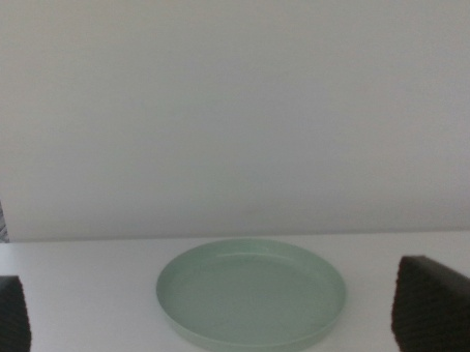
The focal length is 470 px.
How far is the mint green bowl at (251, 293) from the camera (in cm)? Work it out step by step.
True size ≈ 18.5 cm
Opposite edges: (158, 298), (345, 298)
Apparent size = 345 - 158 = 187 px
Distance from the camera = focal length × true size / apparent size = 470 × 18.5 / 187 = 46.5 cm
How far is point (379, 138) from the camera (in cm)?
61.4
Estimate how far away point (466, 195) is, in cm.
64.7
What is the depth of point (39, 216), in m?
0.655
